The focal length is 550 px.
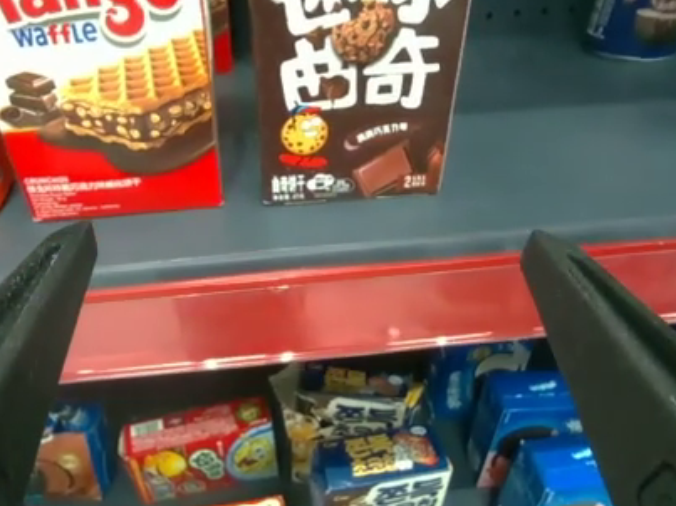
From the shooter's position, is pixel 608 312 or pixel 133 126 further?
pixel 133 126

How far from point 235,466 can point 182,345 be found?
401 millimetres

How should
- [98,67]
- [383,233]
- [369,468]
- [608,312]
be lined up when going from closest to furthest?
[608,312] → [98,67] → [383,233] → [369,468]

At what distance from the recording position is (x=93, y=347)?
0.767ft

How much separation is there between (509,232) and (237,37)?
0.279m

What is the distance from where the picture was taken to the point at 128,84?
0.757 feet

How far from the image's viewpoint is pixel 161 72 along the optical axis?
231mm

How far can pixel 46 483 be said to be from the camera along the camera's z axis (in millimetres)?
556

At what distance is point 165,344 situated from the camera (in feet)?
0.787

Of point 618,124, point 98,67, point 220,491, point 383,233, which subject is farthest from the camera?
point 220,491

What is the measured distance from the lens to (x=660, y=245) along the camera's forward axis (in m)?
0.282

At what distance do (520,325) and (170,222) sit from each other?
17.6 cm

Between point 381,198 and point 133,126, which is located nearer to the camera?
point 133,126

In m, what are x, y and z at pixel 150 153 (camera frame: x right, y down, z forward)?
(-0.088, -0.047, 0.253)

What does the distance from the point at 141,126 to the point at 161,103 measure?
15 mm

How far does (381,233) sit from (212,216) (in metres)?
0.083

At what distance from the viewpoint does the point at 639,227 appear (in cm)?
28.6

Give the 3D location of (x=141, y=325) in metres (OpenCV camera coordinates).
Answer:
(-0.087, 0.033, 0.236)

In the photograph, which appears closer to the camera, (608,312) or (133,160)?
(608,312)

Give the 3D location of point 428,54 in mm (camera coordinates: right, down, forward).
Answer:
(37, -84, 243)

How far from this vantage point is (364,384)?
0.536 meters

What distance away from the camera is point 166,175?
0.856 ft
